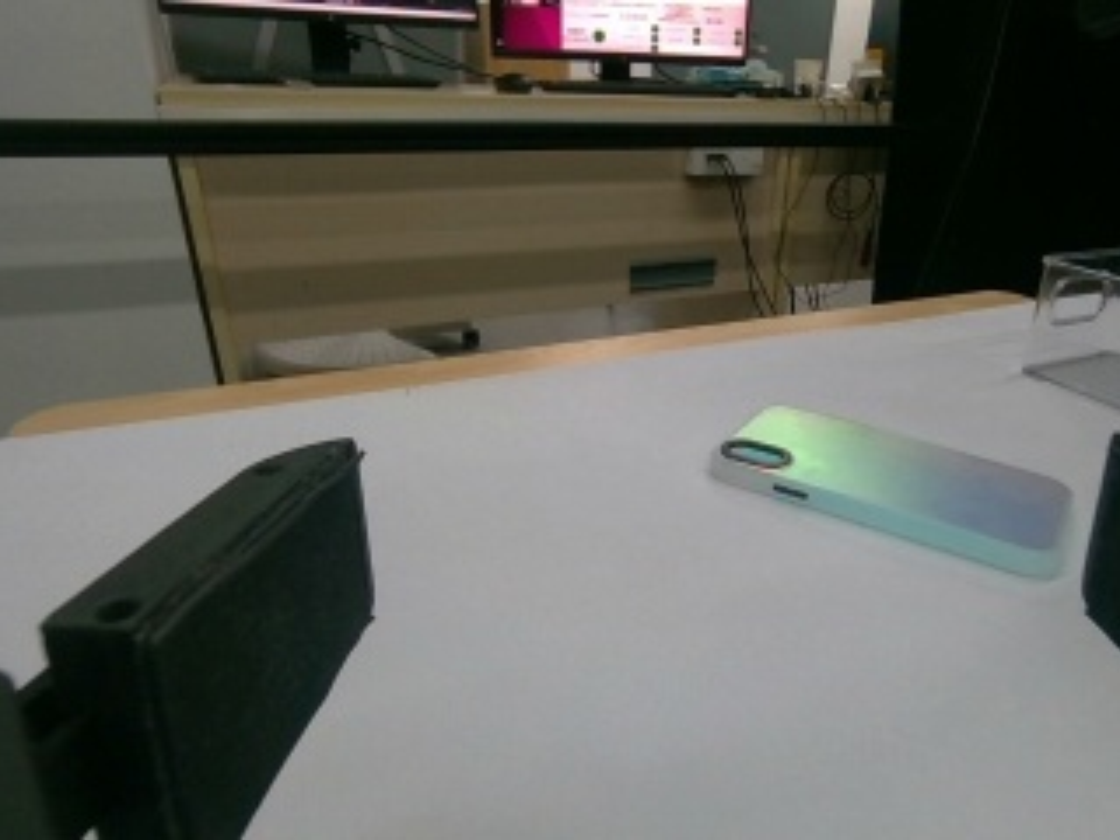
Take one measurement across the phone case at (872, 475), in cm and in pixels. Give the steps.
Actual size ≈ 13.9 cm
Opposite edges: (736, 433), (1057, 533)
Size in pixels = √((1057 − 736)² + (533 − 433)²) = 336 px
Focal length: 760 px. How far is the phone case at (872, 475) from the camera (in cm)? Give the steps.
Depth = focal length × actual size ÷ size in pixels = 760 × 13.9 ÷ 336 = 31.4 cm
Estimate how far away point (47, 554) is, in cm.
27.1
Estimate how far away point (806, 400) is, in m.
0.43
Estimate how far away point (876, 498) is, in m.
0.31
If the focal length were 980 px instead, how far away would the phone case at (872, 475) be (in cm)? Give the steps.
Depth = focal length × actual size ÷ size in pixels = 980 × 13.9 ÷ 336 = 40.5 cm
